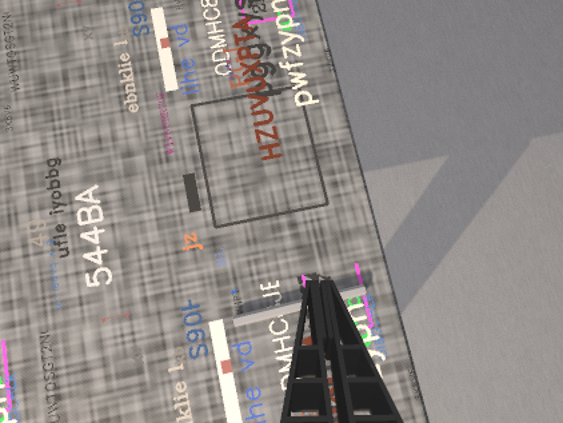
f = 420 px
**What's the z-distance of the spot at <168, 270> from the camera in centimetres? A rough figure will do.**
Approx. 20 cm.

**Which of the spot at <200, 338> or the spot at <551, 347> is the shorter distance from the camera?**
The spot at <200, 338>.

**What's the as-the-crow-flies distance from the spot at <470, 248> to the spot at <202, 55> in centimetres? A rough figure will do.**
Approx. 109 cm.

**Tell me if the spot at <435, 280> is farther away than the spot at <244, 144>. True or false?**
True.

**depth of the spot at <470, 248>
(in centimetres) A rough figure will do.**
Approx. 114 cm.

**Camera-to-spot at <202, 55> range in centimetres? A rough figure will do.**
Approx. 22 cm.

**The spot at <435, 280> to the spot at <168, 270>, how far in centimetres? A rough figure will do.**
Approx. 104 cm.

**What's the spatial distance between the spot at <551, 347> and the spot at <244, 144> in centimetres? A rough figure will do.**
Approx. 121 cm.

